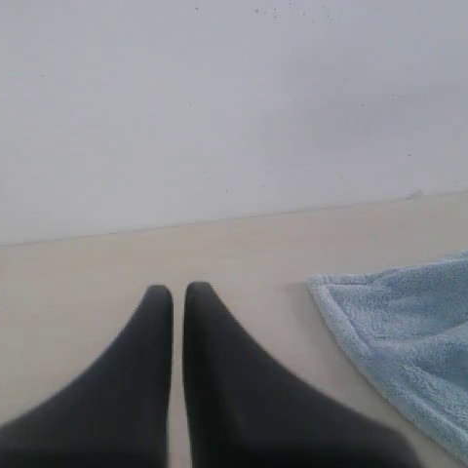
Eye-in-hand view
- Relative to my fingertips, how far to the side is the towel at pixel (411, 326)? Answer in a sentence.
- Centering the tool tip on the towel at pixel (411, 326) calls for a sideways translation of 21.0 centimetres right.
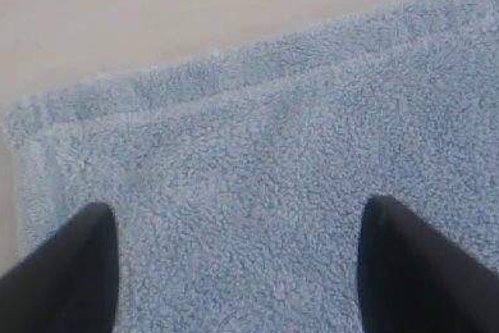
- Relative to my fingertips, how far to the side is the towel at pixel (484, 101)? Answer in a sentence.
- Centering the tool tip on the towel at pixel (484, 101) calls for a sideways translation of 10.3 centimetres right.
